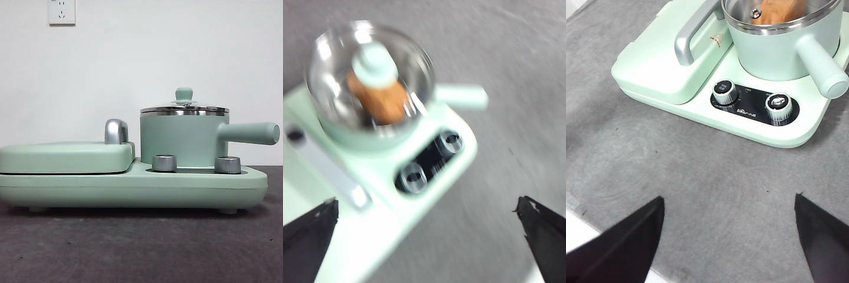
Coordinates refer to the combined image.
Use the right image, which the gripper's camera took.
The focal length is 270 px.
**Question:** I need to know whether the orange potato seen at 779,9 is less than 40 cm from the hand's fingertips. (Y/N)
**Answer:** Y

